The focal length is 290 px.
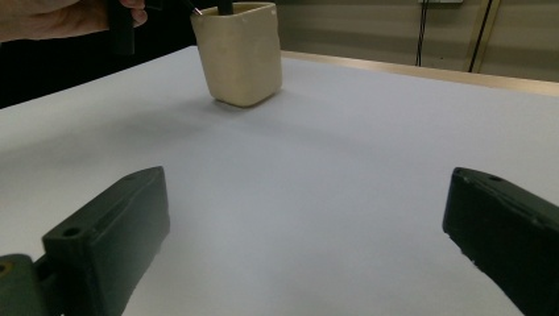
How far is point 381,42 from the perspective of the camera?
1.395 metres

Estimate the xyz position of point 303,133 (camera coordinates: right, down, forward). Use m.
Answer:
(0.026, -0.025, 0.298)

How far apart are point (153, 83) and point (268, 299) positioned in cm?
43.1

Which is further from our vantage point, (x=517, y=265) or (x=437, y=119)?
(x=437, y=119)

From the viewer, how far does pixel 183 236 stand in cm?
20.2

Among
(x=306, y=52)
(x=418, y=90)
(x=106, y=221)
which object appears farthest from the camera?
(x=306, y=52)

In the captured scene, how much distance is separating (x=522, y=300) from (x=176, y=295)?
16.1 centimetres

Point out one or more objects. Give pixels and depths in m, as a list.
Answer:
- cup [239, 53]: 0.316 m

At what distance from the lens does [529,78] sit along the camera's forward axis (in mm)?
1158

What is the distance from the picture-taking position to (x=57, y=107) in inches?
17.10

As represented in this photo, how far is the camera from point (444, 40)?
1.244 meters

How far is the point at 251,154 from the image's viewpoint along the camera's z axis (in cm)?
27.6

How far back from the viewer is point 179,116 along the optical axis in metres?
0.361

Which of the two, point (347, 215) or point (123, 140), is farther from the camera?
point (123, 140)

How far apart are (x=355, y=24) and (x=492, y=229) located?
1.550m

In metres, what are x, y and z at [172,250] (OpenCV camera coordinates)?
(-0.072, 0.063, 0.193)

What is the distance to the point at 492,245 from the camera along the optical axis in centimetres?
7.1

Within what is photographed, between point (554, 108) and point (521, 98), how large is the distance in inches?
1.21
